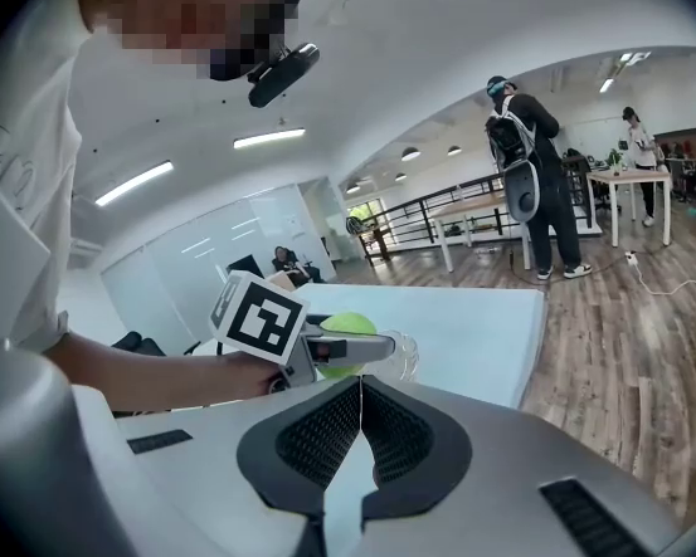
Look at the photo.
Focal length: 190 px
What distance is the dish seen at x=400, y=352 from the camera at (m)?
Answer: 0.3 m
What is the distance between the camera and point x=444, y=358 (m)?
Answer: 0.3 m
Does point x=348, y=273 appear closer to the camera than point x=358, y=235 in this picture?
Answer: no
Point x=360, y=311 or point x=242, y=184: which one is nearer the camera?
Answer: point x=360, y=311
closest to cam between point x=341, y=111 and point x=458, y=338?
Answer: point x=458, y=338
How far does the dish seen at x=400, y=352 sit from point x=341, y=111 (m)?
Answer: 4.5 m
